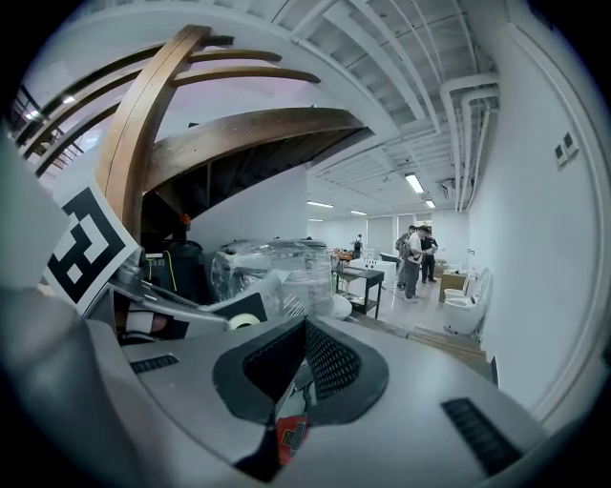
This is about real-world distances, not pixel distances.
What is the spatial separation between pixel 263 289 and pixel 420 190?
3.759 meters

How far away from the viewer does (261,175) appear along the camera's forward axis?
1.650 metres

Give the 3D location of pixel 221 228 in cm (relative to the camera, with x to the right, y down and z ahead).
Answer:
(-102.1, -20.0, 158.0)

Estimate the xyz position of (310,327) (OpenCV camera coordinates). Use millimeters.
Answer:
(3, 58, 93)

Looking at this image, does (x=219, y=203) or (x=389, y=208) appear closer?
(x=219, y=203)

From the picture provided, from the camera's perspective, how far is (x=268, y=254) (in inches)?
25.82

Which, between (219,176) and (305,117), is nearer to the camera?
(305,117)

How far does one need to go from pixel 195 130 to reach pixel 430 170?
3.493 m

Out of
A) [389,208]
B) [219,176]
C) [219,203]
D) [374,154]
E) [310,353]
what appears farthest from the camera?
[389,208]

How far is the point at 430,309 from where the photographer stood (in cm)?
208.8

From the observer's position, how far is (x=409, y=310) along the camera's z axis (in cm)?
220.6

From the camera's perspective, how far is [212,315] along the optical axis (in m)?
0.123

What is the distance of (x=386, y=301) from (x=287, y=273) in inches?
110.47

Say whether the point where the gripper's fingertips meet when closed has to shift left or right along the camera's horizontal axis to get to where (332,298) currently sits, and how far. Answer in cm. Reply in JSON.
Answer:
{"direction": "right", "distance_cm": 19.0}

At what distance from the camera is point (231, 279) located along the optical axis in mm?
601

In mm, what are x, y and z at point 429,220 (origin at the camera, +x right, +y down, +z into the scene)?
(4152, -828, 4023)

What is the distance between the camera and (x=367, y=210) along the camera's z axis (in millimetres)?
4255

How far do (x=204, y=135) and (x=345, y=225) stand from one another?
14.772ft

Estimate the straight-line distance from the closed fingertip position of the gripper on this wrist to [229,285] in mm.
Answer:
651

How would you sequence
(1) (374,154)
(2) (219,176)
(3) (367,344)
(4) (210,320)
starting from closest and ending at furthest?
1. (3) (367,344)
2. (4) (210,320)
3. (2) (219,176)
4. (1) (374,154)

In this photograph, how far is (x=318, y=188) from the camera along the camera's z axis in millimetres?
3768

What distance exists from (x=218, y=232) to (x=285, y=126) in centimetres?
138.1

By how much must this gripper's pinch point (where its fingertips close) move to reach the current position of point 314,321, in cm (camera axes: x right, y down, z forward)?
(1.2, 0.1, -1.3)

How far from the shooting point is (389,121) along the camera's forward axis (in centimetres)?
110.7

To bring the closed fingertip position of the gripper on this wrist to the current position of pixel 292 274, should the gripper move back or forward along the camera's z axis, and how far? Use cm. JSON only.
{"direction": "forward", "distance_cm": 59.1}

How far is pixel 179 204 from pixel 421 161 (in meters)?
3.374

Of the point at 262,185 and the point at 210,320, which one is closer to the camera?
the point at 210,320
